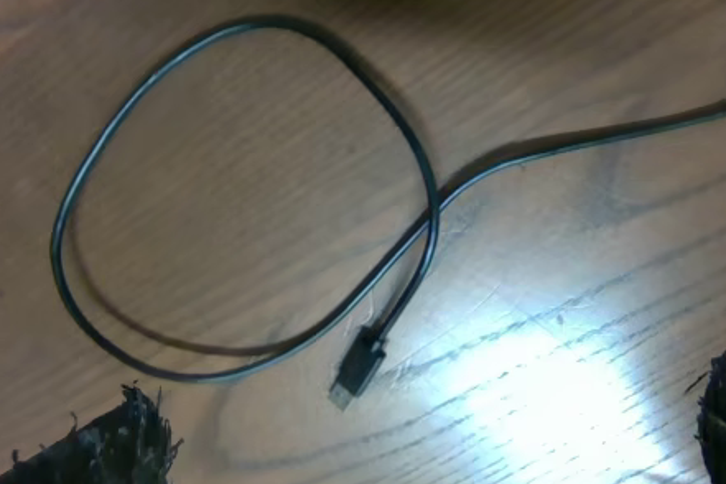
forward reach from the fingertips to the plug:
5.5 inches.
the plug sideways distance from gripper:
1.0 inches to the left.
